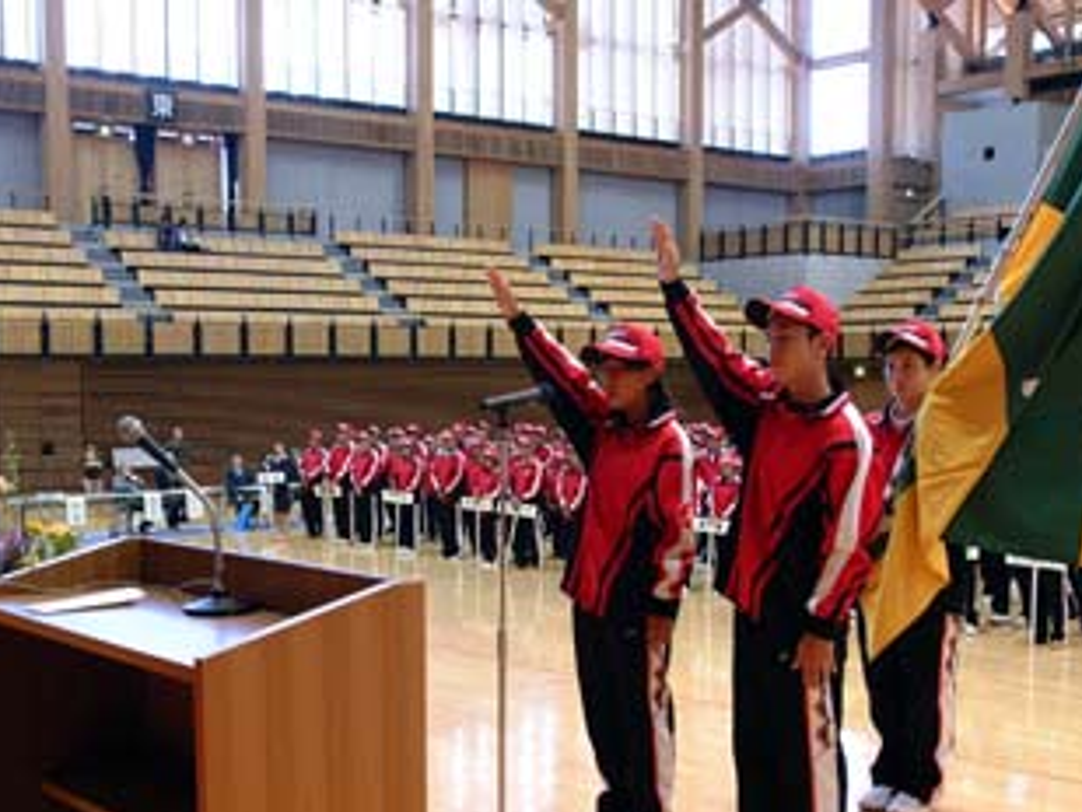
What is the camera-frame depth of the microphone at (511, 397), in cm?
422.3
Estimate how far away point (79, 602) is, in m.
3.62
